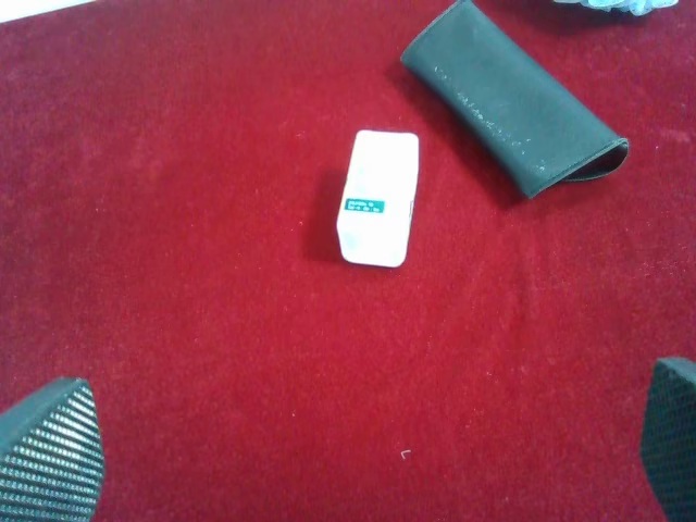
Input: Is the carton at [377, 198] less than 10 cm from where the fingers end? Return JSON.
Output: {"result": false}
